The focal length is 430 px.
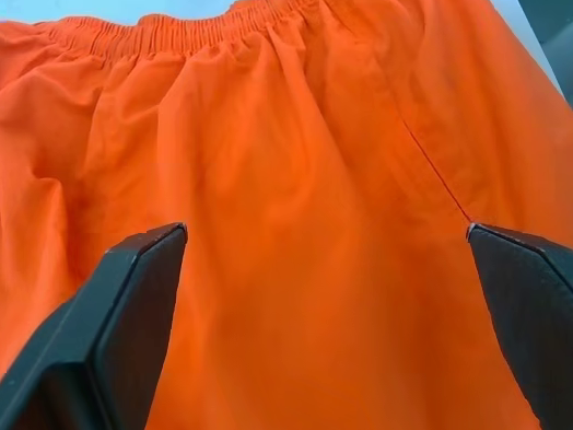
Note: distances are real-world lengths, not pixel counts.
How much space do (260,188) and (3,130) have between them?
13.5cm

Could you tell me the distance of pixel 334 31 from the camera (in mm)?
236

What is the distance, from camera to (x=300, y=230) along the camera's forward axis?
0.191m

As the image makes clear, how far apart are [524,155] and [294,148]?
9.9 centimetres

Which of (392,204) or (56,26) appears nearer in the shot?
(392,204)

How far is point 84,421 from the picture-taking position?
0.209 ft

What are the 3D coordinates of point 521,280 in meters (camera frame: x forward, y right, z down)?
(0.083, 0.046, 0.013)

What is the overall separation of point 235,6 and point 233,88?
0.224 ft

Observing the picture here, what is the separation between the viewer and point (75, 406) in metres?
0.063

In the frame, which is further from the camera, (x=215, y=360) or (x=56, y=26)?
(x=56, y=26)

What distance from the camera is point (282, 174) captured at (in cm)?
20.2

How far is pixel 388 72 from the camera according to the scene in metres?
0.216

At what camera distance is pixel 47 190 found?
210mm

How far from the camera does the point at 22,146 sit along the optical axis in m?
0.216

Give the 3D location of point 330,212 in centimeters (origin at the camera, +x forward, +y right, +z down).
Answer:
(19.1, 2.0, -0.1)

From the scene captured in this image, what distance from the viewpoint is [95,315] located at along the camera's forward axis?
0.065m

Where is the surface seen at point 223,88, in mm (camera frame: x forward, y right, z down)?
(224, -33, -66)

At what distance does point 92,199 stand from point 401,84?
0.537ft

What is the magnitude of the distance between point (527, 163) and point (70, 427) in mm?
181

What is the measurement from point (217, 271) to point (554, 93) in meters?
0.168
